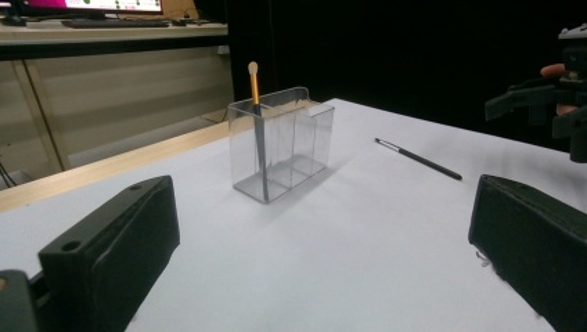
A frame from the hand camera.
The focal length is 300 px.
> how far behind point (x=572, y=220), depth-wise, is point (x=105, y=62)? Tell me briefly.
Estimated 1247 mm.
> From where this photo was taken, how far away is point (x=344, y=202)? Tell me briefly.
Close to 345 mm.
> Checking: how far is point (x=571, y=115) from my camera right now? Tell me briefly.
Point (x=571, y=115) sits about 296 mm away.
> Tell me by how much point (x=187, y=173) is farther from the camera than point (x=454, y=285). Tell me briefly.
Point (x=187, y=173) sits 137 mm further back.
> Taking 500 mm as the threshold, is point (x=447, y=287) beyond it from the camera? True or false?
false
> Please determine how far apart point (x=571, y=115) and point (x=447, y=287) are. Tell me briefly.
Just about 217 mm.
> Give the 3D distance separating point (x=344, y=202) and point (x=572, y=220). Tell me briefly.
Somewhere around 282 mm.
